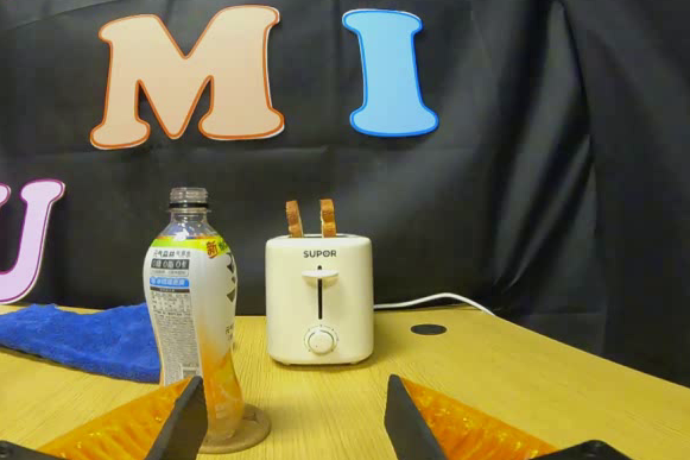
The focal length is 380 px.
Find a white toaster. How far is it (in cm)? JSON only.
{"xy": [320, 277], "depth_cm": 39.4}
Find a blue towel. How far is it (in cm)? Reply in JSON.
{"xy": [97, 342], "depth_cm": 39.5}
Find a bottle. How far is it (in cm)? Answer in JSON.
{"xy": [188, 262], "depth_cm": 21.9}
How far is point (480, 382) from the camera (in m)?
0.34
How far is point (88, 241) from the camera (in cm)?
67.7
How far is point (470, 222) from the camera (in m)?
0.64
